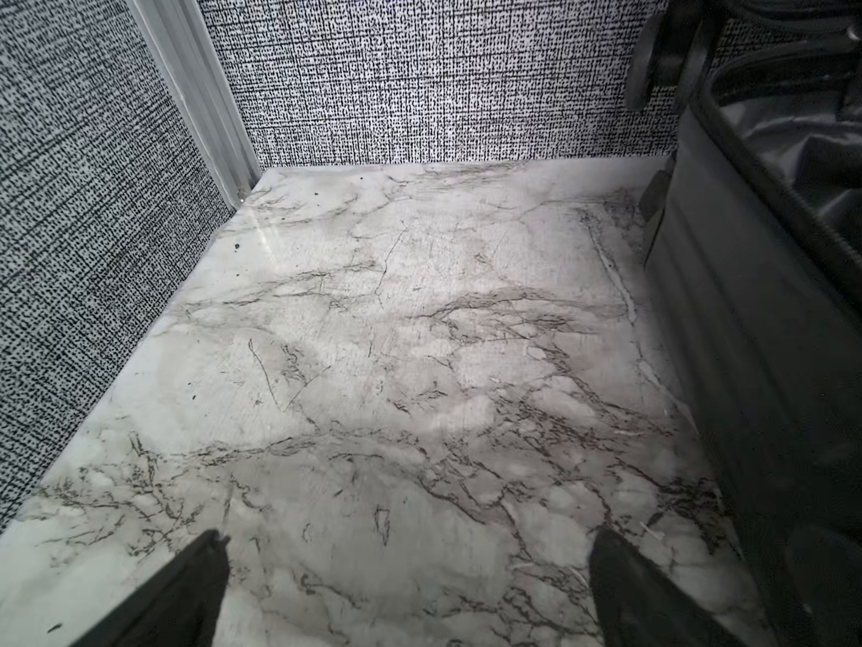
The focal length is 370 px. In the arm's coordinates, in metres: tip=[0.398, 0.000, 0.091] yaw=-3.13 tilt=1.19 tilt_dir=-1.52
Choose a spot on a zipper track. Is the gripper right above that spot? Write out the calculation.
Zipper track: pixel (833, 252)
Spot straight below the gripper: (417, 602)
Error right in the image ≈ 0.130 m
Error up in the image ≈ 0.064 m
Image right, in the arm's axes = (cos(yaw), sin(yaw)) = (cos(-3.13), sin(-3.13)) = (-1.000, -0.012)
Image up, in the arm's axes = (-sin(yaw), cos(yaw)) = (0.012, -1.000)
Move = error right × image right + error up × image up = 0.130 × (-1.000, -0.012) + 0.064 × (0.012, -1.000) = (-0.129, -0.066) m
Target = tip + move = (0.398, 0.000) + (-0.129, -0.066) = (0.269, -0.066) m
Length of the move = √((-0.129)² + (-0.066)²) = 0.145 m
Lined up (within 0.02 m)? 0.145 ≥ 0.02, so no
